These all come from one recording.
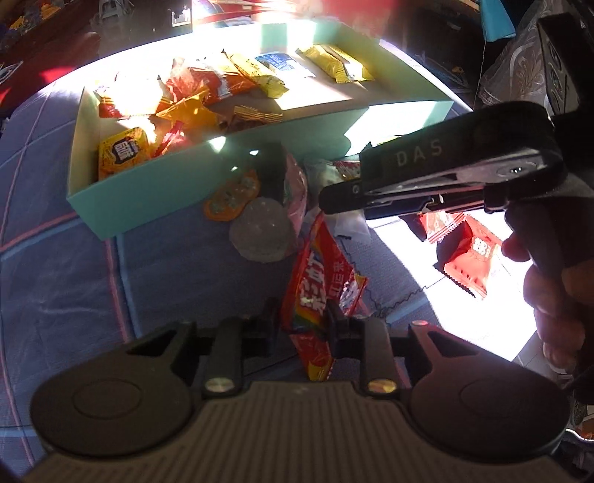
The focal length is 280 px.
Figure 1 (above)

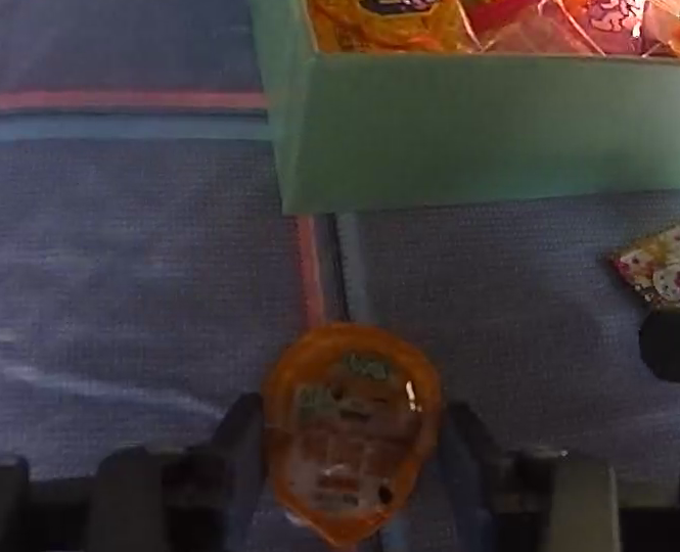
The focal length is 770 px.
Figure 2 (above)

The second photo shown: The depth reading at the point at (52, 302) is 7.1 inches.
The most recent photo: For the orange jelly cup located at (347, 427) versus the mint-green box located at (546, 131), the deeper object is the mint-green box.
